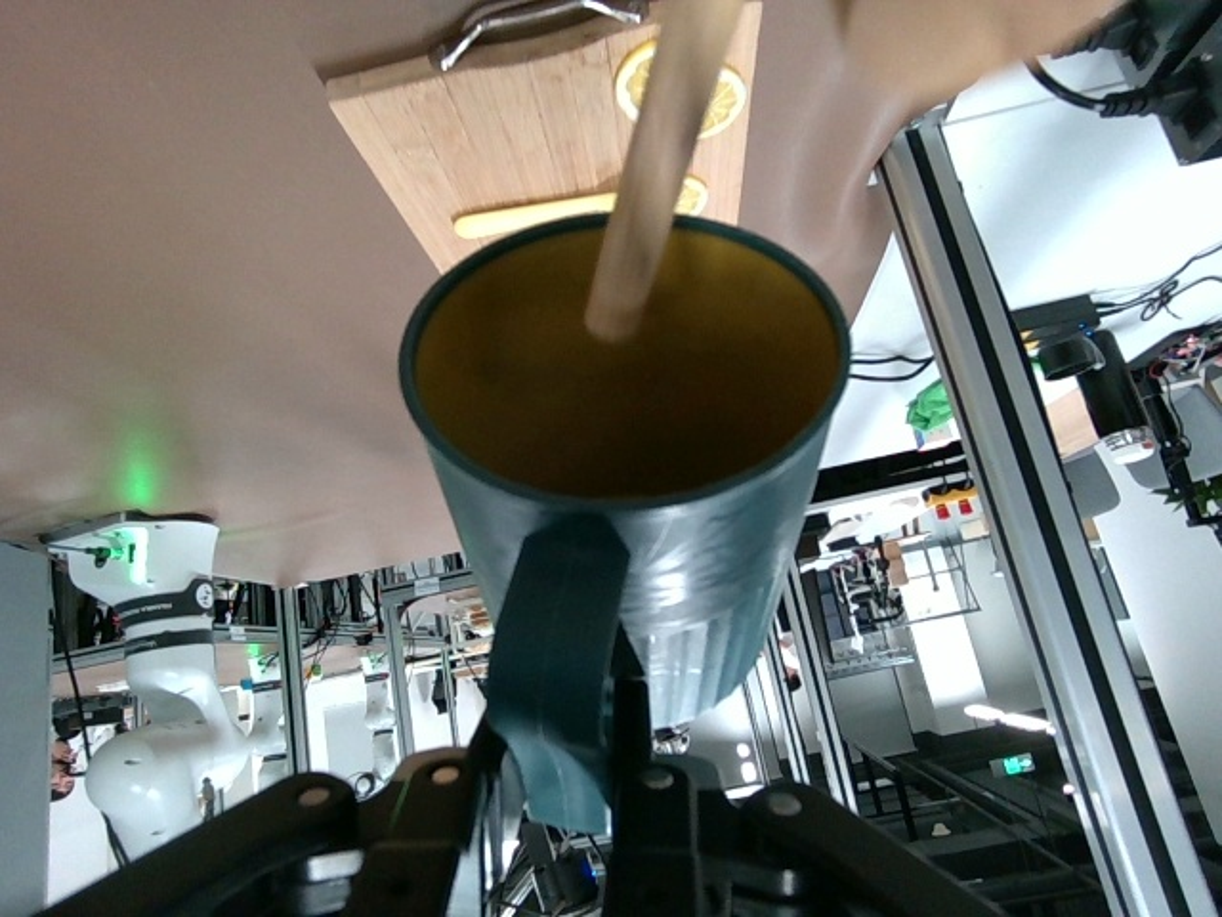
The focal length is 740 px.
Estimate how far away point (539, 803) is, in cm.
13.5
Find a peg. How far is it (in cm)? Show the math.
Position in the image: (653, 172)
Endpoints: (626, 155), (686, 175)
Size in the image = √((686 − 626)² + (175 − 155)²) = 63 px
Physical size ≈ 1.1 cm
Distance = focal length × physical size ÷ size in the image = 740 × 1.1 ÷ 63 = 12.9 cm
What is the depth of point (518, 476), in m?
0.178
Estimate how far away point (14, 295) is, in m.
0.523
